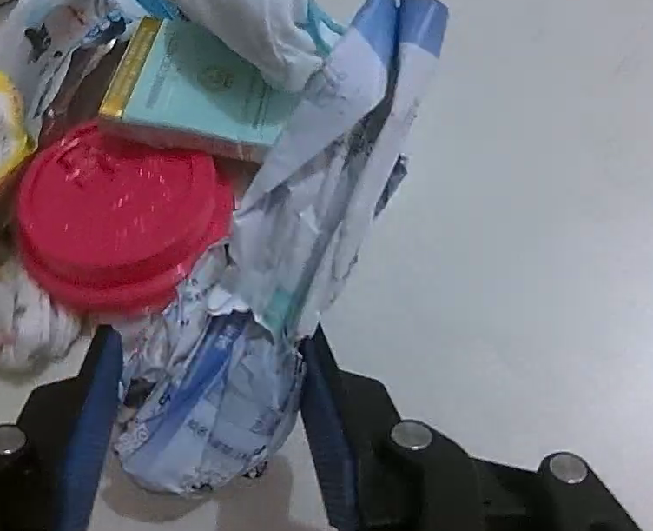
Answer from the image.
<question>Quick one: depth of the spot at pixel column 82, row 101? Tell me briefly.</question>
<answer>About 19.2 centimeters from the camera.</answer>
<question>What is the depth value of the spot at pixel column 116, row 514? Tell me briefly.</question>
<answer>Estimated at 15.5 centimeters.</answer>
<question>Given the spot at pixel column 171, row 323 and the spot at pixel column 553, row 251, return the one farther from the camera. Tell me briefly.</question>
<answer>The spot at pixel column 553, row 251.</answer>
